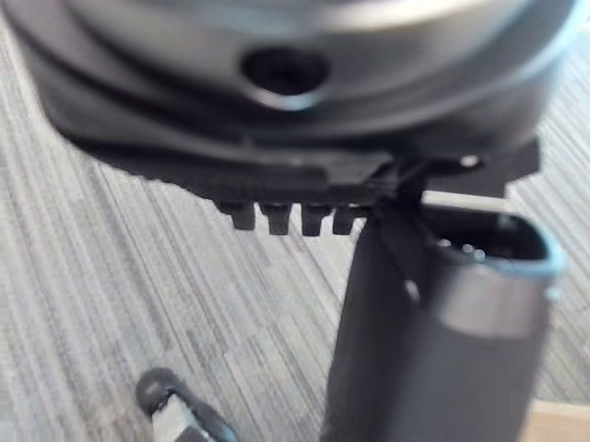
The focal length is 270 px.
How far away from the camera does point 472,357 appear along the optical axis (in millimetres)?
38

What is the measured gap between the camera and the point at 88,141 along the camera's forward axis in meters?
0.044

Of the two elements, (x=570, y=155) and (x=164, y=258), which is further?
(x=570, y=155)

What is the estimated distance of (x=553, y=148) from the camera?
2.716 ft

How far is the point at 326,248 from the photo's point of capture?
1.955ft

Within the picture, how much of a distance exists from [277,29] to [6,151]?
71.1 cm

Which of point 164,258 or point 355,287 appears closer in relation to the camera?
point 355,287

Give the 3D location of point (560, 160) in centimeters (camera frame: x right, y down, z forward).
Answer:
(76.0, -23.2, 81.8)

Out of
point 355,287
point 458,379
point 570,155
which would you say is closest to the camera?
point 458,379

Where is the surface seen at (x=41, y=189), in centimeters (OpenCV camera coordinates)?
(-47.3, -8.7, 48.3)

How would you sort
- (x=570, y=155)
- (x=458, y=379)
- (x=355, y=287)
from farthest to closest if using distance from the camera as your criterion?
(x=570, y=155) > (x=355, y=287) > (x=458, y=379)

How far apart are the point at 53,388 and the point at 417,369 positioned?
59.7 centimetres

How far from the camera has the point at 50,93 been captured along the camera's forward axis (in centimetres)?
4.0

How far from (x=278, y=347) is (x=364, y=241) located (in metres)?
0.504

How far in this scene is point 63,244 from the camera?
0.474m

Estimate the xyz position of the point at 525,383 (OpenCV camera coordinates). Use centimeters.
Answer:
(3.2, 2.1, 4.0)

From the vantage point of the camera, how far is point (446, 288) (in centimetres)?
3.7

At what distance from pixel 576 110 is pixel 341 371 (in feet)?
4.408

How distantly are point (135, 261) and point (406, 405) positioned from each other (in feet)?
1.836

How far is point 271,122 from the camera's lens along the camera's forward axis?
0.140 feet

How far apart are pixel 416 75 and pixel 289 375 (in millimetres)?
546

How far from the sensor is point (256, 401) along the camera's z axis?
48.3 cm

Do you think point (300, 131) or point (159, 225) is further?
point (159, 225)
